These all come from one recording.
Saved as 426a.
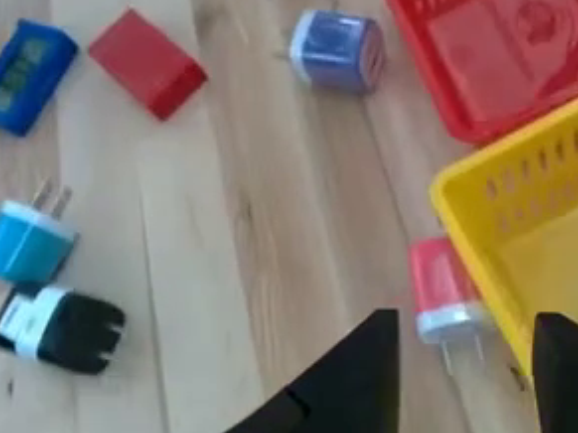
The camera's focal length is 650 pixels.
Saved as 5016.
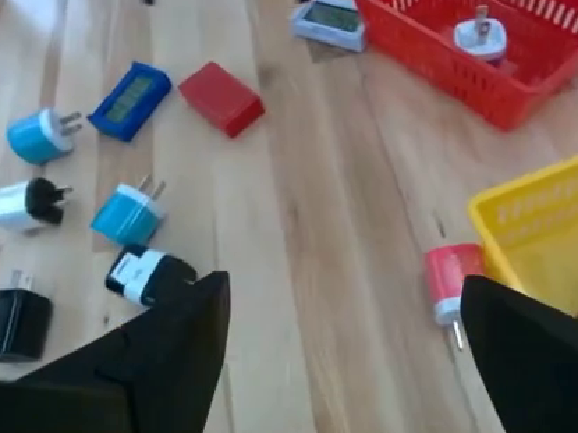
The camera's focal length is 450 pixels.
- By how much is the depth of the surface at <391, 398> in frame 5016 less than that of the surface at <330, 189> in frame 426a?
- 6.8 cm
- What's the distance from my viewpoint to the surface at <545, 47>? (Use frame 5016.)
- About 30.3 cm
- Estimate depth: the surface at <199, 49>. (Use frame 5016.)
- About 38.4 cm
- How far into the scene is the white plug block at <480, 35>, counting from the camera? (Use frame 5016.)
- About 27.1 cm
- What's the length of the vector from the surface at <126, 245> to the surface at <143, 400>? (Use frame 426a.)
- About 7.7 cm
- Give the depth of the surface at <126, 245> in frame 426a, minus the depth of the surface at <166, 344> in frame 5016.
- 26.2 cm
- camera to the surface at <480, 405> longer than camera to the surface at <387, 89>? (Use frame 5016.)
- No
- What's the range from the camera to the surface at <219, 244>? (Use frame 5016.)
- About 29.6 cm
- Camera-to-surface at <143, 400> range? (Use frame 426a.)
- About 29.7 cm
